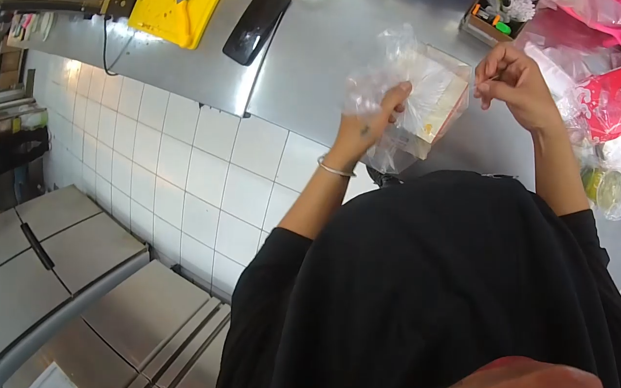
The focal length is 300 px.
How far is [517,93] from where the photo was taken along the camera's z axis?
26.8 cm

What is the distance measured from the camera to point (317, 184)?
0.39 m

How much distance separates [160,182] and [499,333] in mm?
2220

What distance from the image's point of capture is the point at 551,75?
361 mm

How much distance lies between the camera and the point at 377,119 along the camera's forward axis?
354 millimetres

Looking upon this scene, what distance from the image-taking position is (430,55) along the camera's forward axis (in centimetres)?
37.8

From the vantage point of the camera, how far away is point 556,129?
265 millimetres

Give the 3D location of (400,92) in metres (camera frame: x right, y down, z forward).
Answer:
(0.111, -0.132, 0.356)

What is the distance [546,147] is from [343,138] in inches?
10.55

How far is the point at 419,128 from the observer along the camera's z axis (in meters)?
0.40

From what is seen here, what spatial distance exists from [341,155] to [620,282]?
762 millimetres

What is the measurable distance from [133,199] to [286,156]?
1.51 metres

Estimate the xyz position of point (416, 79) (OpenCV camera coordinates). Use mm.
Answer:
(136, -157, 365)

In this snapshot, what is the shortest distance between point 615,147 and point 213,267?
212.9cm

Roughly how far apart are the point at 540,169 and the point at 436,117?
0.542 feet

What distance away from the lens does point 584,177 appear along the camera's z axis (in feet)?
1.27

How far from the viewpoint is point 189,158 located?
1.83 metres

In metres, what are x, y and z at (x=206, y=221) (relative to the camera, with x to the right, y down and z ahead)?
(-0.700, 0.172, 1.910)
